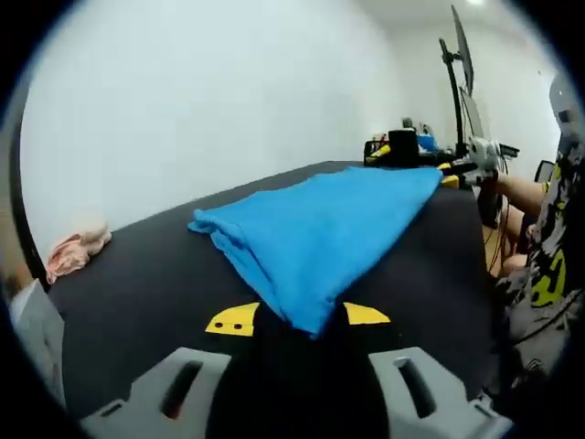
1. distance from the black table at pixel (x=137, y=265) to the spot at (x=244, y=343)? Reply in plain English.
In the real scene, the black table at pixel (x=137, y=265) and the spot at (x=244, y=343) are separated by 24.3 cm, point to point.
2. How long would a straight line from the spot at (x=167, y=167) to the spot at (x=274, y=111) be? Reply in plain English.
The estimated distance from the spot at (x=274, y=111) to the spot at (x=167, y=167) is 47.4 cm.
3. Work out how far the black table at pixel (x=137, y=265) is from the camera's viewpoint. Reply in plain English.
In this image, the depth of the black table at pixel (x=137, y=265) is roughly 20.0 cm.
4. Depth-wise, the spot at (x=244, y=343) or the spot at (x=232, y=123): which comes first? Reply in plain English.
Of the two, the spot at (x=244, y=343) and the spot at (x=232, y=123), the one nearest the camera is the spot at (x=244, y=343).
